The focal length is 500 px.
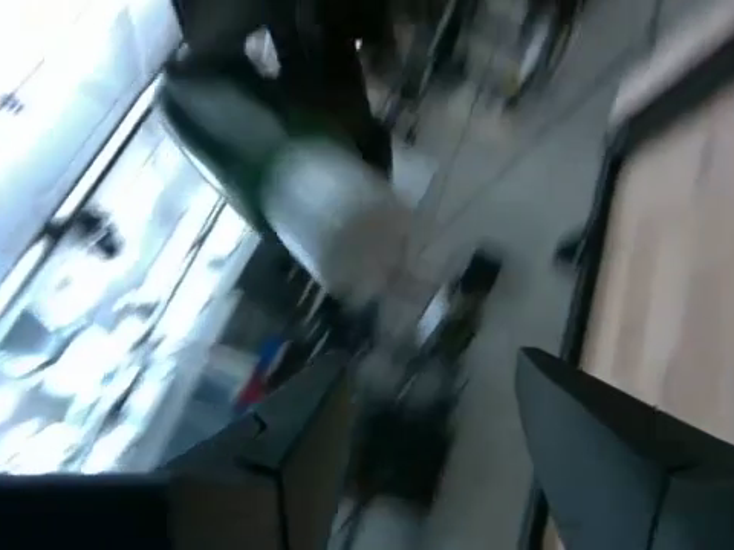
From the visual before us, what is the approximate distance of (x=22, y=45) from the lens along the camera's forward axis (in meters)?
3.477

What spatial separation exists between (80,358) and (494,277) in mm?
3079

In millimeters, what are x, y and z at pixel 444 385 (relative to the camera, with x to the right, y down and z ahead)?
(532, 758, 3365)

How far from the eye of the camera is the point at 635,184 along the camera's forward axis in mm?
629

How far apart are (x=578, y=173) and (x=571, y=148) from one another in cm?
32.8

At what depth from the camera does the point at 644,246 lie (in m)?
0.552

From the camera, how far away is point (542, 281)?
277.0cm

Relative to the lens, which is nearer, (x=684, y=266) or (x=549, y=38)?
(x=684, y=266)

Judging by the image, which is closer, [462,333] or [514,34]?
[462,333]

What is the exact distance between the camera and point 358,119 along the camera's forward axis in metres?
0.214

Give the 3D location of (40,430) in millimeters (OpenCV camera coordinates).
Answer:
(-2313, 1102, 3591)

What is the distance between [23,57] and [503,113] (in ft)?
13.183

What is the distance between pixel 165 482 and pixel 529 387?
0.077 m

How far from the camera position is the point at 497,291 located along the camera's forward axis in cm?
331.5

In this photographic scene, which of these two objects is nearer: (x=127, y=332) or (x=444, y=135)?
(x=127, y=332)

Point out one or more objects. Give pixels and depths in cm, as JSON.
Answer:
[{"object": "pot", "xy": [280, 168], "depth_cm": 17.1}]

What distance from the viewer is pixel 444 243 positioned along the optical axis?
194.28 inches

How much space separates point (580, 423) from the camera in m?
0.076
